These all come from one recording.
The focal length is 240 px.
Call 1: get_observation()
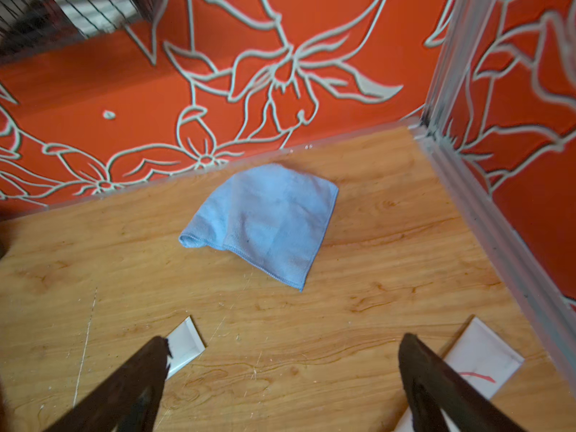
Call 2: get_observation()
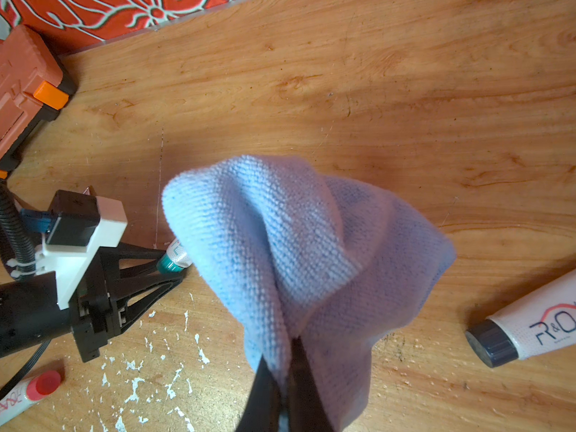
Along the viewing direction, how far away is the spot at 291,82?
~0.316 m
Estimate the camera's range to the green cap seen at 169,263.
~0.282 m
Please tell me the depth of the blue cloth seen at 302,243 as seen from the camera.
~0.078 m
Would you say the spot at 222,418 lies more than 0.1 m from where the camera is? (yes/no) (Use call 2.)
yes
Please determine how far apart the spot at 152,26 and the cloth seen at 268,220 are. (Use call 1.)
~0.299 m
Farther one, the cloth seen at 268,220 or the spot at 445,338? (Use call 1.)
the cloth seen at 268,220
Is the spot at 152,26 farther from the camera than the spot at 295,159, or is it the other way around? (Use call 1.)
the spot at 295,159
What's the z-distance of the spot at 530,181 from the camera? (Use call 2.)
~0.219 m
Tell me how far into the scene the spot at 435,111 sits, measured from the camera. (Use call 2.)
~0.254 m
